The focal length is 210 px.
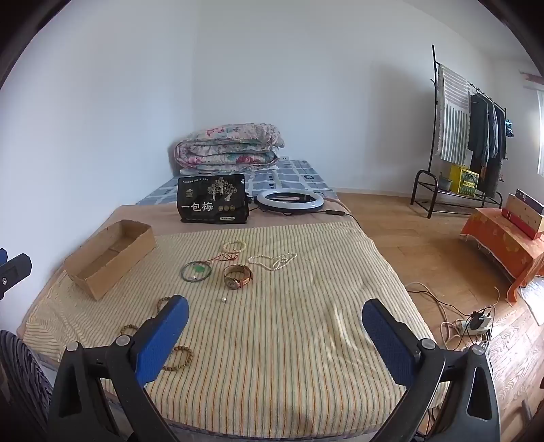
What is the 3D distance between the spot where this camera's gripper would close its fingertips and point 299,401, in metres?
0.202

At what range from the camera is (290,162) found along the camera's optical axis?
5.483 ft

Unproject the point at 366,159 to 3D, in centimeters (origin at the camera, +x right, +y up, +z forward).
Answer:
(90.6, 74.3, 179.2)

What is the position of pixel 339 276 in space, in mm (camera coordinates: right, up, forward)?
(144, -88, 438)

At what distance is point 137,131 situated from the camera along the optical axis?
843mm

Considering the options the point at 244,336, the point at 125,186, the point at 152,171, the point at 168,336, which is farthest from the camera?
the point at 152,171

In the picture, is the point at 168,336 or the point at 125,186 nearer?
the point at 168,336

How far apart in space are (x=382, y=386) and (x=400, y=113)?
88.45 inches

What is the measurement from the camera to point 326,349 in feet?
0.935

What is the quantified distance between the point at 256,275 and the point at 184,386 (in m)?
0.271

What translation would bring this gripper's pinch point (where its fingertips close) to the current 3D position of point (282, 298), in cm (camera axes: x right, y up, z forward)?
(1.5, -8.1, 25.3)

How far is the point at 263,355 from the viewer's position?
0.279m

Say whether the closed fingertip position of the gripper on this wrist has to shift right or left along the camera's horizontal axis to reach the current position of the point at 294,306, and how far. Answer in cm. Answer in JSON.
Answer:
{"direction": "right", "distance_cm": 3.8}

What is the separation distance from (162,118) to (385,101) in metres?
1.922

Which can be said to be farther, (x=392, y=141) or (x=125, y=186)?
(x=392, y=141)

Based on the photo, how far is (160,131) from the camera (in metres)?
1.085

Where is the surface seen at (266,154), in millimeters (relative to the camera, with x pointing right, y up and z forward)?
(-48, 550, 1341)

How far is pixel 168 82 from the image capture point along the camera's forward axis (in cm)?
103.2

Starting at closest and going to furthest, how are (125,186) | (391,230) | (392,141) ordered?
(125,186) → (391,230) → (392,141)

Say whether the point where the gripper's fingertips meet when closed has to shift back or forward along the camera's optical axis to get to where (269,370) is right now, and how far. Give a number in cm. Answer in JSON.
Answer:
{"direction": "forward", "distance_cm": 12.6}

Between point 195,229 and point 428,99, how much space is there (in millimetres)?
2521

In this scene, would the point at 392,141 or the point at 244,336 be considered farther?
the point at 392,141

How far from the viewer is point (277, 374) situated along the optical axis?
0.251m

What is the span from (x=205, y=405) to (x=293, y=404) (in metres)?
0.116

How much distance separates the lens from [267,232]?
59.8 cm

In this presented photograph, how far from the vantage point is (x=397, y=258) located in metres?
1.036

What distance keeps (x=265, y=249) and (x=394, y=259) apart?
87.3cm
